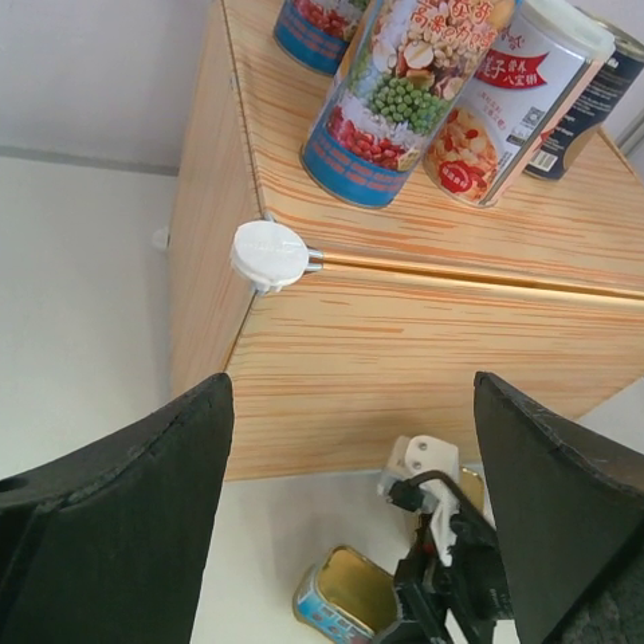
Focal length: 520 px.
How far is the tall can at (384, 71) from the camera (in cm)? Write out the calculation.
Physical span: about 5.8 cm
Edges: (350, 49), (447, 111)
Span in the image = sqrt((447 - 350)^2 + (111 - 49)^2) = 115 px
Depth = focal length * physical span / span in the image = 520 * 5.8 / 115 = 26.2 cm
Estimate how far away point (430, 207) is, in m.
0.340
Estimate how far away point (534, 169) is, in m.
0.420
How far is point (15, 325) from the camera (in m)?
0.503
